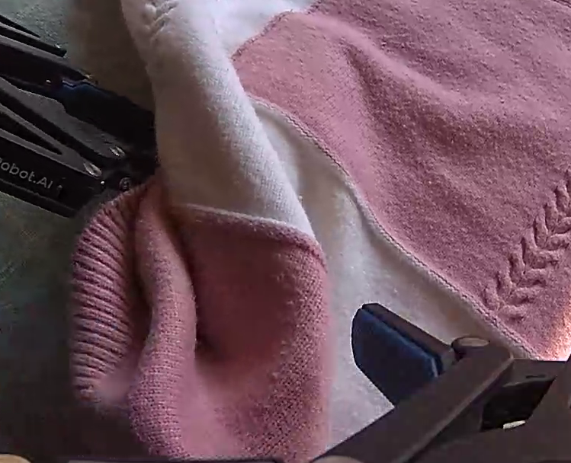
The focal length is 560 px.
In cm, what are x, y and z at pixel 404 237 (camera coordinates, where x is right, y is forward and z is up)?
(5.1, 24.0, -0.3)

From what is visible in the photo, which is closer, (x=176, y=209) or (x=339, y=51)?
(x=176, y=209)

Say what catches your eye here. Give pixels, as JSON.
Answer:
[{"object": "ribbed pink hem", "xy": [108, 260]}]

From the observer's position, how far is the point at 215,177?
20.5 centimetres

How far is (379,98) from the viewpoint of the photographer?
26.6 centimetres

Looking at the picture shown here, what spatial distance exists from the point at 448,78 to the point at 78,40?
0.730 feet

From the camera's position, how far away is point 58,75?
237mm

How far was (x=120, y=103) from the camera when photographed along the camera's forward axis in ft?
0.840

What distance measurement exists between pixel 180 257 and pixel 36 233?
10.9cm

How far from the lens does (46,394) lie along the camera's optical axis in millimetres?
230

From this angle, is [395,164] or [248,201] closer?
[248,201]

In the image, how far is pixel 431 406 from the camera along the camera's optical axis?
0.077 meters

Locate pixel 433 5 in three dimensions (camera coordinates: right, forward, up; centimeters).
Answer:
(8.7, 29.4, 12.3)

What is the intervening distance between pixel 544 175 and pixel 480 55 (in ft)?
0.243

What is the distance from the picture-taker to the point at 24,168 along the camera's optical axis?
16.2 cm

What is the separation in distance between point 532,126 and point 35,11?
0.321m

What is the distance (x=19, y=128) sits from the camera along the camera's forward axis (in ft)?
0.544

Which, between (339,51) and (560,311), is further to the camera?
(339,51)
